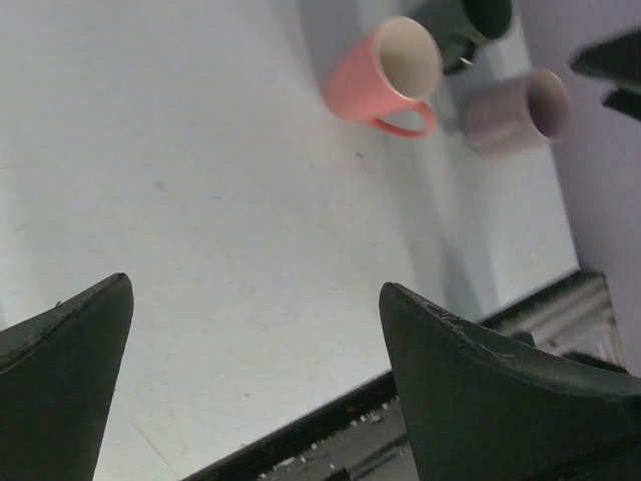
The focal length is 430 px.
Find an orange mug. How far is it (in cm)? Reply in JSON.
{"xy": [373, 67], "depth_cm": 39.4}
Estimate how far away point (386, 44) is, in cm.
43.8
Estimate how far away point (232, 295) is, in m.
0.43
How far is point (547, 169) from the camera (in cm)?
64.9
